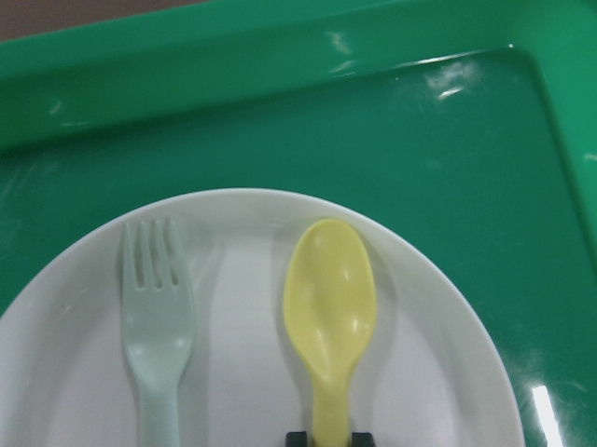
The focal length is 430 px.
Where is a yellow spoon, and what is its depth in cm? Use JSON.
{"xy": [330, 306], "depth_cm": 15.3}
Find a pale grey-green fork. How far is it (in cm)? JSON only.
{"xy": [159, 316], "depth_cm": 15.5}
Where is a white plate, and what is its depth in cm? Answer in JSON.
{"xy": [432, 386], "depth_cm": 15.9}
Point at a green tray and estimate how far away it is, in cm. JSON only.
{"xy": [438, 116], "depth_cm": 18.1}
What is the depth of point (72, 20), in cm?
18.3
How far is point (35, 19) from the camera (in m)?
0.182
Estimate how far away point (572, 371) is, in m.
0.167
